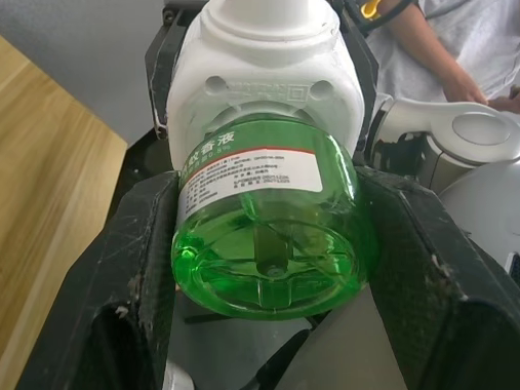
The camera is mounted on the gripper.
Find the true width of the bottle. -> 3.6 centimeters
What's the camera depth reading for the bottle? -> 7.4 centimeters
